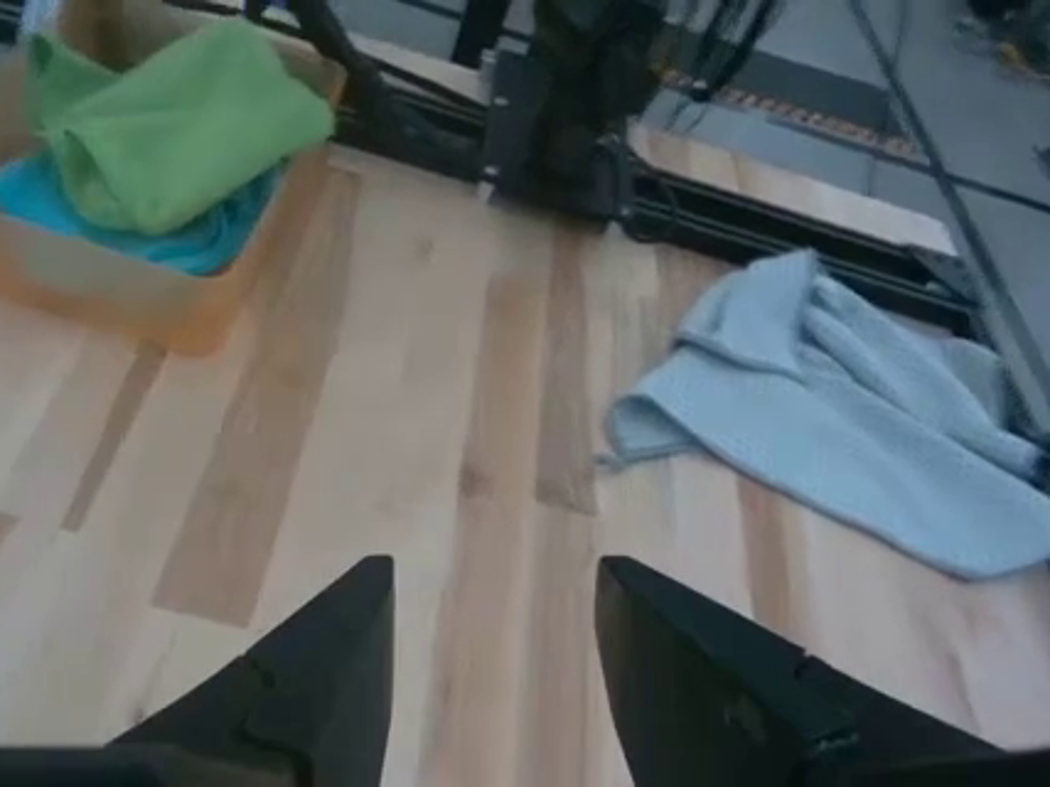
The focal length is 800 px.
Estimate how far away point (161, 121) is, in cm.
45.8
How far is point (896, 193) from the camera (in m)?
2.75
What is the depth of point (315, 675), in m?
0.07
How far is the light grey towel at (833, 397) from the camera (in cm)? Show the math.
Actual size: about 25.0 cm
Endpoints: (677, 347), (1034, 463)
Size in pixels = sqrt((1034 - 677)^2 + (463 - 347)^2) = 375 px
Distance from the camera = focal length * actual size / size in pixels = 800 * 25.0 / 375 = 53.3 cm
